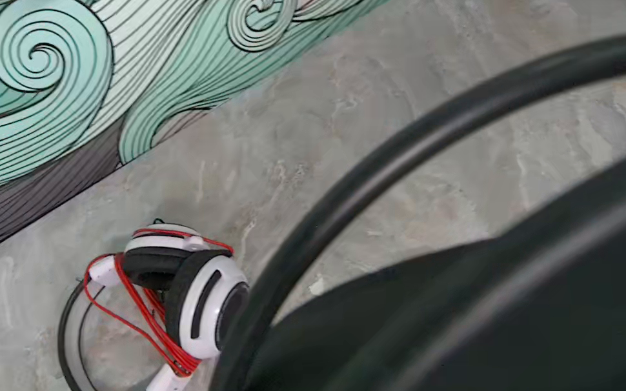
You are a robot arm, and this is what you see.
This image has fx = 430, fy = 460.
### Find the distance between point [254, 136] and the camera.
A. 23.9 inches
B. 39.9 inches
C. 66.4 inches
A. 23.9 inches

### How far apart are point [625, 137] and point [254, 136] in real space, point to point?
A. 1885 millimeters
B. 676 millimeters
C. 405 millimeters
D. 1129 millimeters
C. 405 millimeters

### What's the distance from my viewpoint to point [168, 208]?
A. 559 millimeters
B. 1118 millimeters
A. 559 millimeters

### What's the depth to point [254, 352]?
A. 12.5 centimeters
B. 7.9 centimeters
B. 7.9 centimeters

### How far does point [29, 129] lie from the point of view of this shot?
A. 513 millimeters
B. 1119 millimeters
A. 513 millimeters

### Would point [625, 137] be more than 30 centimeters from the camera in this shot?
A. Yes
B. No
A. Yes

